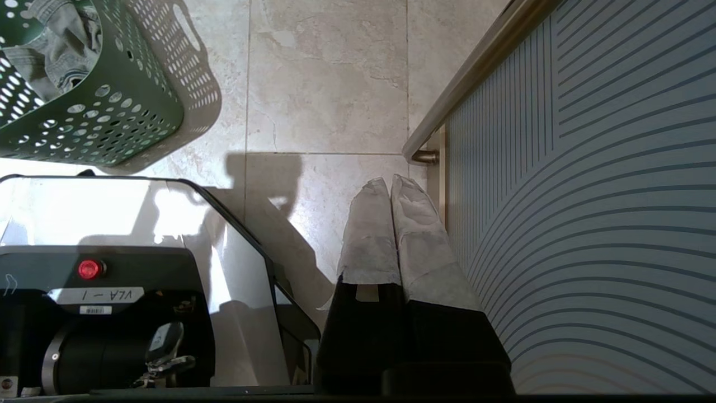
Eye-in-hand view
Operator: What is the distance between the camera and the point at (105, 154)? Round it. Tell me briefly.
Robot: Along the camera's viewing axis, the point at (105, 154) is 62cm out.
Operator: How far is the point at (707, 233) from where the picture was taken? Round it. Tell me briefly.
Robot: The estimated depth of the point at (707, 233) from the camera is 18cm.
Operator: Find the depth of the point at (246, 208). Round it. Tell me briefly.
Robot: From the lens, the point at (246, 208) is about 72cm away.
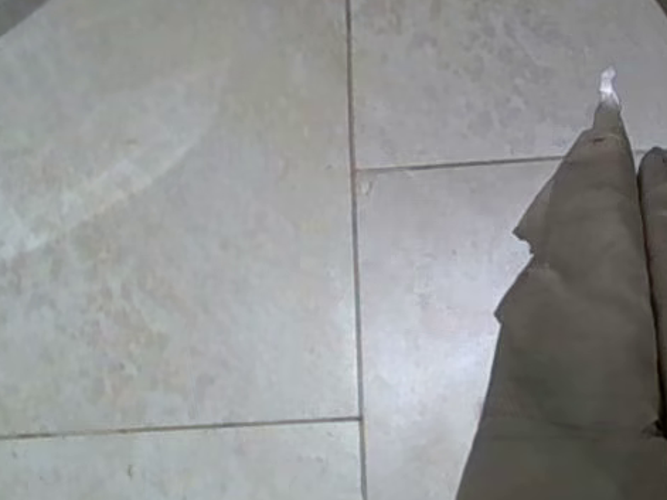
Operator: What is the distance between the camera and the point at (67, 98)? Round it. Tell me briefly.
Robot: Along the camera's viewing axis, the point at (67, 98) is 85cm out.
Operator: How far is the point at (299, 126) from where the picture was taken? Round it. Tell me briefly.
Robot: The estimated depth of the point at (299, 126) from the camera is 79cm.
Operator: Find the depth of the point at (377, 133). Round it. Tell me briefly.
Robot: From the lens, the point at (377, 133) is about 78cm away.
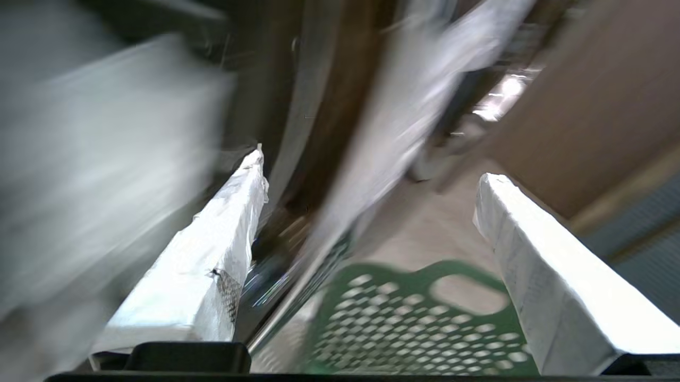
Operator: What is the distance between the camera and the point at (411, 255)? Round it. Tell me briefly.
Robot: Along the camera's viewing axis, the point at (411, 255) is 93cm out.
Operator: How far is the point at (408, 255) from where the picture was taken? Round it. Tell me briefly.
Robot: The estimated depth of the point at (408, 255) from the camera is 92cm.
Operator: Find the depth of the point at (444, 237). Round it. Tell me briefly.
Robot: From the lens, the point at (444, 237) is about 104cm away.
